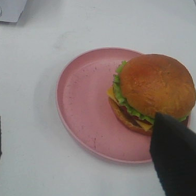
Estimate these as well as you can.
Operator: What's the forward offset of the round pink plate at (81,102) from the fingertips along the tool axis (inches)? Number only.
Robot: 10.4
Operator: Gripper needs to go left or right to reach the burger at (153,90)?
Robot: right
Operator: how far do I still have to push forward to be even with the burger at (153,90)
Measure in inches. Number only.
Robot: 7.6
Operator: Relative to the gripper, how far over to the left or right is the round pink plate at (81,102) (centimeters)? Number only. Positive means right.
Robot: +1.3
